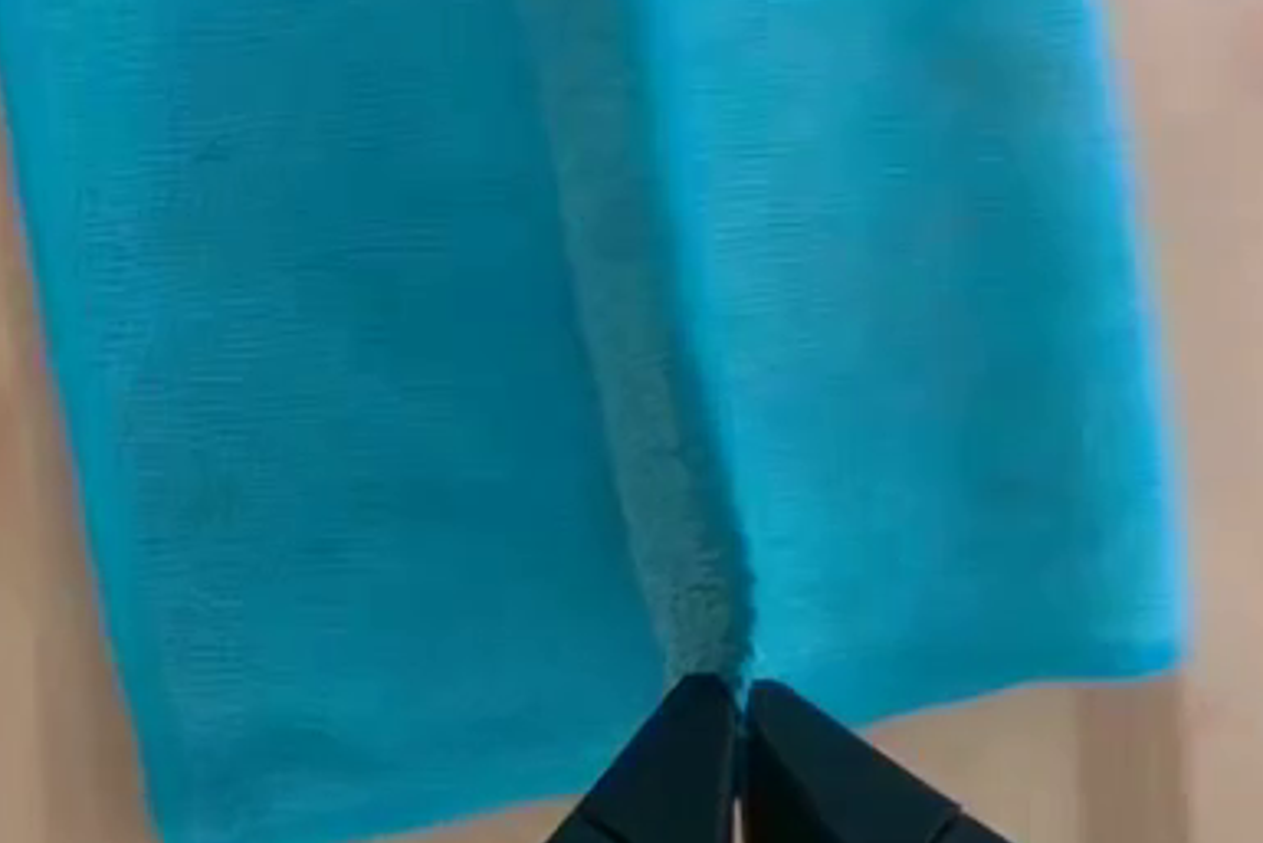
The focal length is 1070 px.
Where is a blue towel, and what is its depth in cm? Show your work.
Pixel: (592, 287)
Edges: (65, 420), (1129, 218)
Size in the image = √((1129 - 65)² + (420 - 218)²) = 1083 px
Actual size ≈ 16.2 cm
Depth = focal length · actual size / size in the image = 1070 · 16.2 / 1083 = 16.0 cm
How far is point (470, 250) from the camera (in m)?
0.154
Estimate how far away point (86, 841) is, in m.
0.151
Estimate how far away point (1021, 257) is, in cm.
16.6
